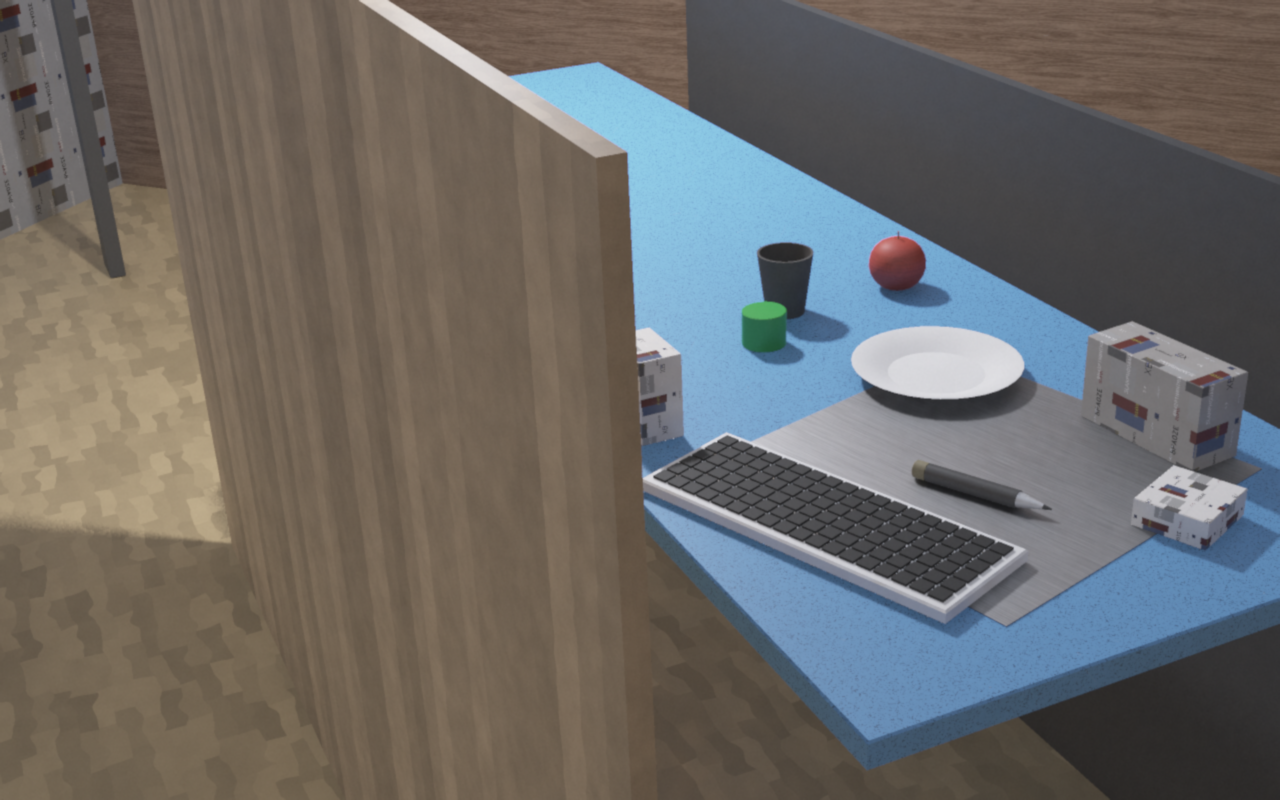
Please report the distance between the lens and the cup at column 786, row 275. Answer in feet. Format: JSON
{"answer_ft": 6.2}
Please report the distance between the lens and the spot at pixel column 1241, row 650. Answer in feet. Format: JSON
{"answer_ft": 6.7}
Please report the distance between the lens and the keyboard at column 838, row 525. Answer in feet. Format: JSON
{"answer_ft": 4.8}
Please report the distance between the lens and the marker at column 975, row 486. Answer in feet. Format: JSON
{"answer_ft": 5.0}
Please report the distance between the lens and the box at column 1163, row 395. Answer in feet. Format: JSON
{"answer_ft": 5.1}
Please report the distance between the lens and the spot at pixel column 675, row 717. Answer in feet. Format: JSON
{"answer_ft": 8.6}
